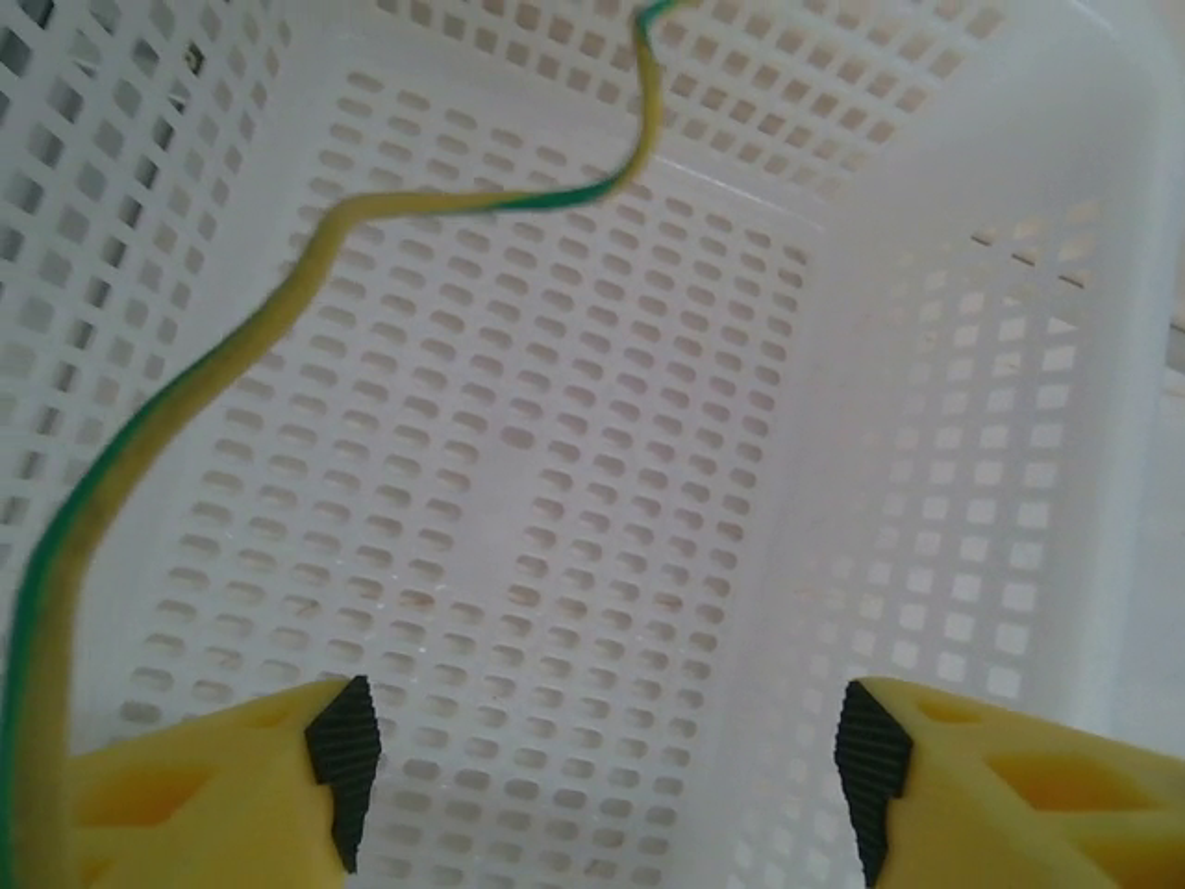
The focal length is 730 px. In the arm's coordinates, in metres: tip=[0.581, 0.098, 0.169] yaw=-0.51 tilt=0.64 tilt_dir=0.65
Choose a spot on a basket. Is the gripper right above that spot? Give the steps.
Basket: pixel (780, 425)
Spot straight below the gripper: (482, 615)
Offset right in the image: about 0.102 m
Offset up in the image: about 0.061 m
Image right, in the arm's axes = (cos(yaw), sin(yaw)) = (cos(-0.51), sin(-0.51)) = (0.873, -0.488)
Image up, in the arm's axes = (-sin(yaw), cos(yaw)) = (0.488, 0.873)
Move = offset right * image right + offset up * image up = 0.102 * (0.873, -0.488) + 0.061 * (0.488, 0.873) = (0.119, 0.003) m
Target = tip + move = (0.581, 0.098) + (0.119, 0.003) = (0.700, 0.101) m
Distance to move = sqrt(0.119^2 + 0.003^2) = 0.119 m
Lined up (within 0.02 m)? 0.119 >= 0.02, so no
